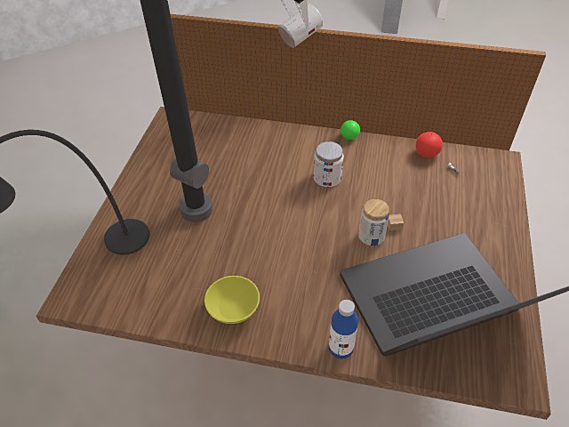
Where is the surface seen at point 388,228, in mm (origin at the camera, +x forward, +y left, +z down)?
(1412, -267, 38)

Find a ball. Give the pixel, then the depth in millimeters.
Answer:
[350,130], 1610 millimeters

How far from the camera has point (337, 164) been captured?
145.4 centimetres

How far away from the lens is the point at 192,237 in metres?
1.400

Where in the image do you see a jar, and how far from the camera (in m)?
(373, 221), 1.309 m

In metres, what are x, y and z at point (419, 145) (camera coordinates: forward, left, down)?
(1.563, -0.382, -0.193)

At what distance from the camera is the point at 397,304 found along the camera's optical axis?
49.04 inches

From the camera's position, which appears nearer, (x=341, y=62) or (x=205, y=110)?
(x=341, y=62)

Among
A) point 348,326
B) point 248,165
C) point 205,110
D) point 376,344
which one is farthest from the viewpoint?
point 205,110

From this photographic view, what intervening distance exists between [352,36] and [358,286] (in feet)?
2.504

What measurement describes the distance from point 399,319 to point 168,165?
782 mm

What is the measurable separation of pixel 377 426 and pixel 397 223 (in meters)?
0.689

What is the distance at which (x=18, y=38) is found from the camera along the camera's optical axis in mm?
3031

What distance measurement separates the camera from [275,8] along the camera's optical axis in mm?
3452

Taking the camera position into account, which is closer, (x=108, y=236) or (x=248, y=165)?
(x=108, y=236)

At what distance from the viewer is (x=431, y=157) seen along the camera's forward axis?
157.2cm

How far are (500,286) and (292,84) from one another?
0.904 metres

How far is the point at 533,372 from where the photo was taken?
1.146 m

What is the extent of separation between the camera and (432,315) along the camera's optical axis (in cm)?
122.5
